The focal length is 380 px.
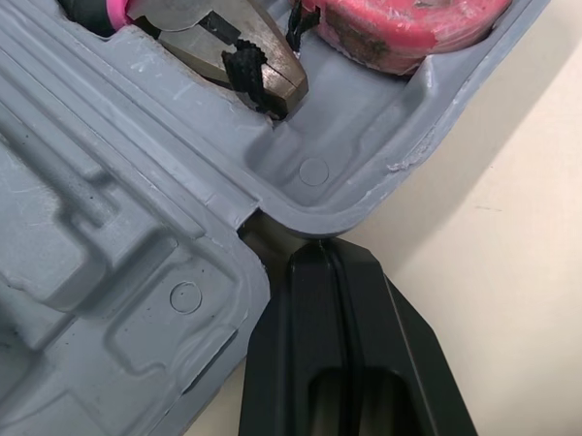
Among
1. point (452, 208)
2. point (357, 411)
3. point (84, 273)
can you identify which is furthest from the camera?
point (452, 208)

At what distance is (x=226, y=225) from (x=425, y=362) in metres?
0.049

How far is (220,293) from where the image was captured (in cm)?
9.3

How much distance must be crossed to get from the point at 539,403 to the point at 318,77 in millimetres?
102

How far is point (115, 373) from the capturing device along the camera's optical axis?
8.7 centimetres

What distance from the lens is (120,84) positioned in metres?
0.099

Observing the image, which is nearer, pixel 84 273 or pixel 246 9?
pixel 84 273

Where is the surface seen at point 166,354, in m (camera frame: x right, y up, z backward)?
(-0.029, -0.032, -0.088)

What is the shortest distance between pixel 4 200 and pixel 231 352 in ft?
0.221

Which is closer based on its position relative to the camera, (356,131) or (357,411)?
(357,411)

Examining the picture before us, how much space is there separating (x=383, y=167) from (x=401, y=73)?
0.038 m

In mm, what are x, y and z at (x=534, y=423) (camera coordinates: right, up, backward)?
(58, -49, -90)

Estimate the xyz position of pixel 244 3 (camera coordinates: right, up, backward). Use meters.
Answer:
(-0.013, 0.062, -0.108)

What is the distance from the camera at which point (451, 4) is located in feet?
0.326

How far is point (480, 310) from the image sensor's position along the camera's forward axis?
9.8 centimetres

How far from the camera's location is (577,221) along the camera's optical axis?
0.343 ft

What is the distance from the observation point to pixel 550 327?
97 mm

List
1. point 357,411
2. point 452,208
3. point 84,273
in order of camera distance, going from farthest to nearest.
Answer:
1. point 452,208
2. point 84,273
3. point 357,411

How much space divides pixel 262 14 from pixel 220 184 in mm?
54

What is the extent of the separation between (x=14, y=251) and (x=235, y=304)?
0.054 metres

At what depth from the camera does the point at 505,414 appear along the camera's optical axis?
91 mm

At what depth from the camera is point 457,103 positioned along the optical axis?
3.53 inches

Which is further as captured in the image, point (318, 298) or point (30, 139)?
point (30, 139)
